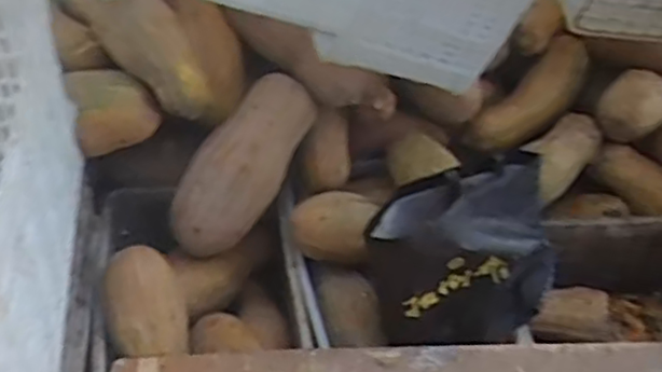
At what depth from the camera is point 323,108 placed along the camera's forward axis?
1.34 meters

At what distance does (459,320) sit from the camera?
48.21 inches

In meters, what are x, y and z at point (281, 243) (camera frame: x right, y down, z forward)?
(-0.097, 0.113, 1.418)

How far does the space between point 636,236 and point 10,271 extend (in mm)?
1207

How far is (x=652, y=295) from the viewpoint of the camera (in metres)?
1.60

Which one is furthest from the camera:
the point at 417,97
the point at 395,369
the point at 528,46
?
the point at 528,46

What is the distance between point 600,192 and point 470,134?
0.29 meters

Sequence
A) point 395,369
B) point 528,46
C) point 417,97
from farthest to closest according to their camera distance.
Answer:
point 528,46 → point 417,97 → point 395,369

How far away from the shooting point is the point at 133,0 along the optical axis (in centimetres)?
121.5

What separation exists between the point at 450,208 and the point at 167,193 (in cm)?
62.4

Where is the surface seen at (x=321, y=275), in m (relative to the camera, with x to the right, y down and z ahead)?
(-0.018, 0.172, 1.384)

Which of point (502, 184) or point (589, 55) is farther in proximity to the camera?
point (589, 55)

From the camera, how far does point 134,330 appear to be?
1236mm

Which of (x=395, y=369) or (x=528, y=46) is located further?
(x=528, y=46)

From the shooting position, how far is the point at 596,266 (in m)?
1.51

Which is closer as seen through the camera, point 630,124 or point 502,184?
point 502,184

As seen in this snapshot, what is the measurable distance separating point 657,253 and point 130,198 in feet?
3.54

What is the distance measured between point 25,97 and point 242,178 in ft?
1.39

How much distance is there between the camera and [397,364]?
121.0 centimetres

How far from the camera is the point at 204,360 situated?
123.4cm

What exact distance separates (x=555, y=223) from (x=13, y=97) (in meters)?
1.03

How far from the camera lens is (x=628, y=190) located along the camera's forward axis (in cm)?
144.2

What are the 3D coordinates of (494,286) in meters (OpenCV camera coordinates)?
(0.280, 0.172, 1.232)
